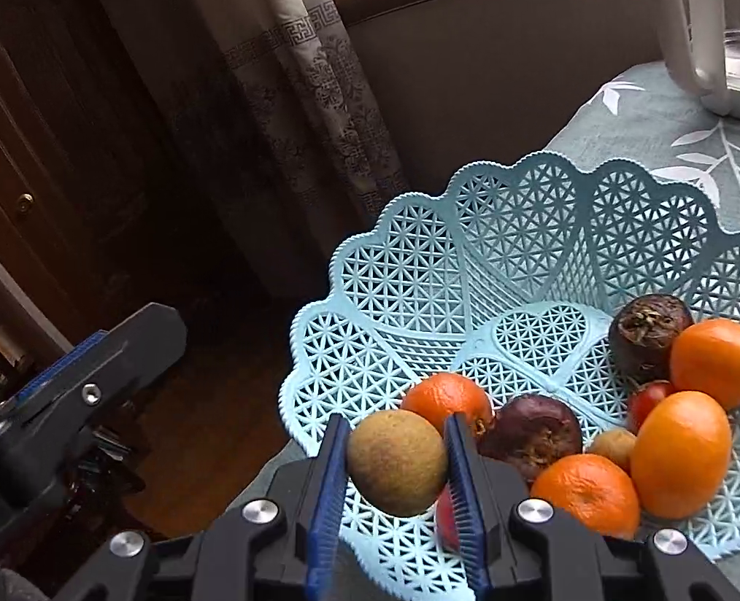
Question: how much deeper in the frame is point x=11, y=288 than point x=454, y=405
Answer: ~104.1 centimetres

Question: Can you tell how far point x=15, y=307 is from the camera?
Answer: ~122.1 centimetres

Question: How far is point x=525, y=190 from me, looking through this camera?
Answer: ~22.3 centimetres

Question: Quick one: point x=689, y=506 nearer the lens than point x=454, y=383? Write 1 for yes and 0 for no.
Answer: 1

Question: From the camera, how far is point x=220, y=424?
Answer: ~136.8 centimetres

